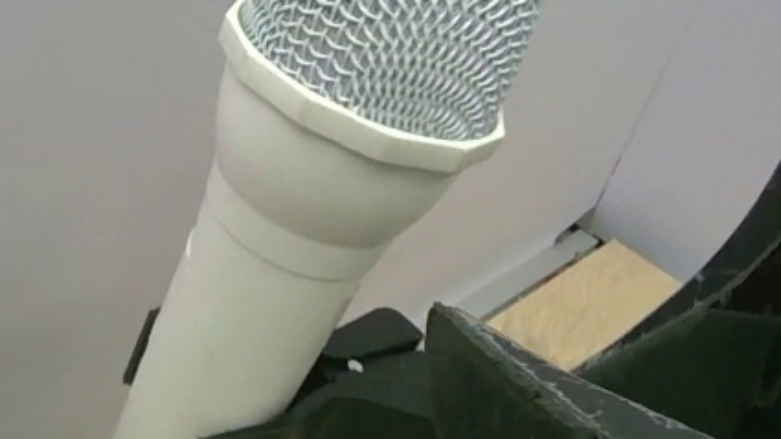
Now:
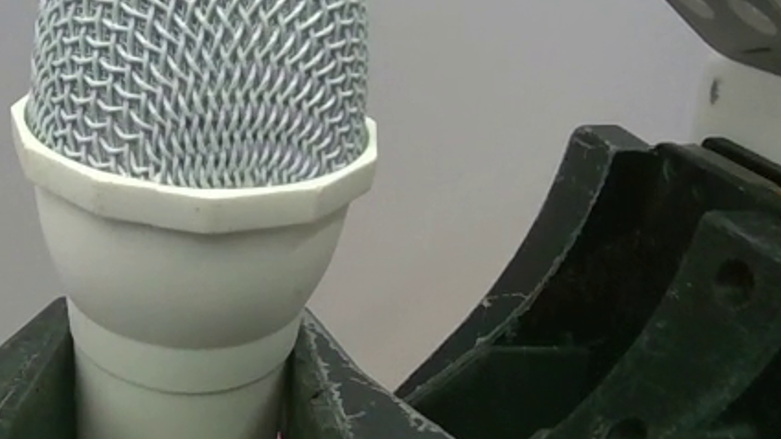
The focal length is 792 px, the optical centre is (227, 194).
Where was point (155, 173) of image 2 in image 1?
[353, 105]
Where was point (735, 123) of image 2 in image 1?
moved
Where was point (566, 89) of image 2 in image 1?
[593, 1]
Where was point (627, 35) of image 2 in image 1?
out of view
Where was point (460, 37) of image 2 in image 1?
out of view
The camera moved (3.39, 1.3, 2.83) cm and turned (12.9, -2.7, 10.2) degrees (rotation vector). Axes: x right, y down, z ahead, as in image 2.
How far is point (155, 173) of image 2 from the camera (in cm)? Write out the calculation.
Same point in image 1: (353, 105)
Lens distortion: small
Corrected for the turn = (353, 105) rotated by (-12.9, 2.7, -10.2) degrees = (389, 259)
Disparity in x = 389 - 155 = 234 px
Pixels from centre = 389 - 227 = 162 px
Depth = (focal length · move right - pixels from centre · move ahead) / disparity = (792 · 3.39 - 162 · 2.83) / 234 = (2684.88 - 458.46) / 234 = 2226.42 / 234 = 9.5 cm
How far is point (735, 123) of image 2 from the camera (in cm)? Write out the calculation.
Same point in image 1: it moved, so can't triangulate
Depth by eye ≈ 15.8 cm
